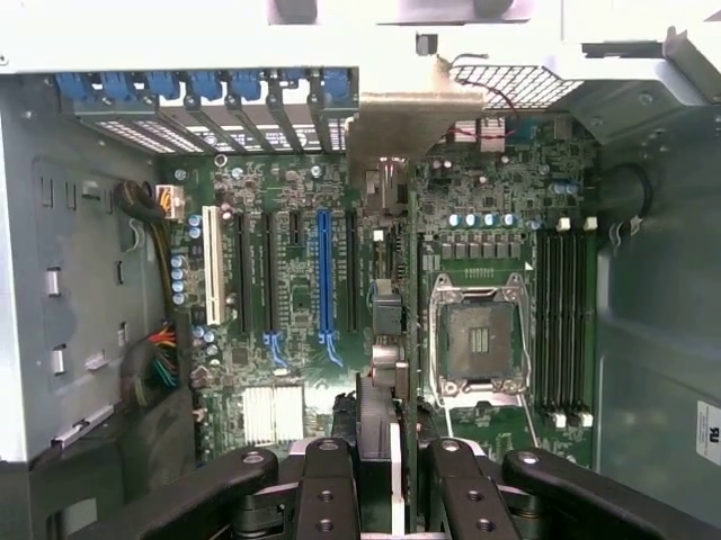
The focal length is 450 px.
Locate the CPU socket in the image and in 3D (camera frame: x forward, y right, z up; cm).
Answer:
[478, 339], at (33.8, 9.0, -4.9)

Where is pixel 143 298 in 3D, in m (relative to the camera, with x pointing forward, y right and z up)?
(0.301, -0.147, -0.016)

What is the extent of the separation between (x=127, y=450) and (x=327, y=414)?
146 millimetres

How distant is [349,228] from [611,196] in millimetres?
189

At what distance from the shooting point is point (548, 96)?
265 mm

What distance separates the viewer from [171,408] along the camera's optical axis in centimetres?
28.5

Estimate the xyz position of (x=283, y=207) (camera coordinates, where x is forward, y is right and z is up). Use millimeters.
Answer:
(329, -57, 50)

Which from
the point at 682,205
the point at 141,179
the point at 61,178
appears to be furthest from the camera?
the point at 141,179

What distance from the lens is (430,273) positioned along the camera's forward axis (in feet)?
1.097

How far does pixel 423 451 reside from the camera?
0.111m

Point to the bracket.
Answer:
[393,129]

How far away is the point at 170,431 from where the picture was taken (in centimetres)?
28.1

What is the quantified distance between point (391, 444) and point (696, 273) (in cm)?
21.8

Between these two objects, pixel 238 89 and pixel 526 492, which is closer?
pixel 526 492

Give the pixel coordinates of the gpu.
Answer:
(389,339)

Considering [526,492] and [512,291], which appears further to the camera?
[512,291]

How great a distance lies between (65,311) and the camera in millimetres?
220

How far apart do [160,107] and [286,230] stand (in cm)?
13.0

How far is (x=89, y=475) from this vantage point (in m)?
0.211

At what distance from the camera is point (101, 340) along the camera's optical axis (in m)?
0.251
